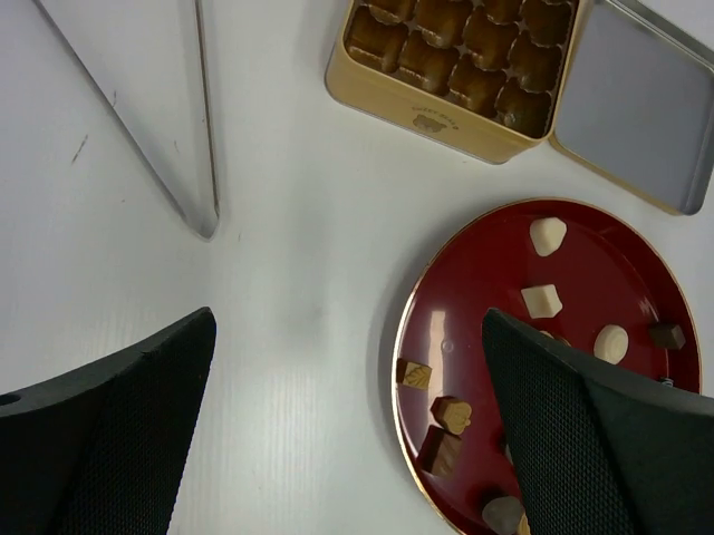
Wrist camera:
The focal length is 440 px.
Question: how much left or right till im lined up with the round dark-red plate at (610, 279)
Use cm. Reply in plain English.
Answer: 24.3 centimeters to the right to line up with the round dark-red plate.

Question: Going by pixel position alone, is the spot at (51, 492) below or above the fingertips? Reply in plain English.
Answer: In the 2D image, the spot at (51, 492) is below the fingertips.

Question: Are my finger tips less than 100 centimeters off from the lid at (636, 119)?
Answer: yep

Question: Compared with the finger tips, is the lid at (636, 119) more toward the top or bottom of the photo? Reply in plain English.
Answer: The lid at (636, 119) is closer to the top edge than the finger tips.

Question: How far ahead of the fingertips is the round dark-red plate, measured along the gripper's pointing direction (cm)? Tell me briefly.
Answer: 17.2 centimeters in the pointing direction.

